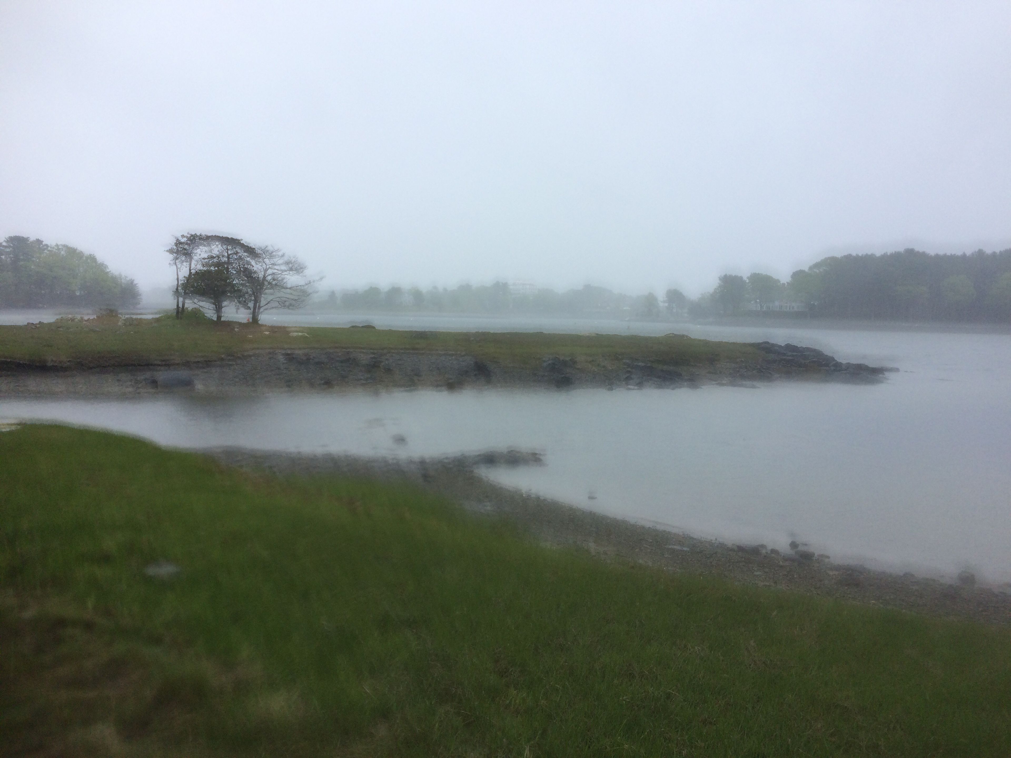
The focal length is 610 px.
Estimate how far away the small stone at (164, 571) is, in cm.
482.4
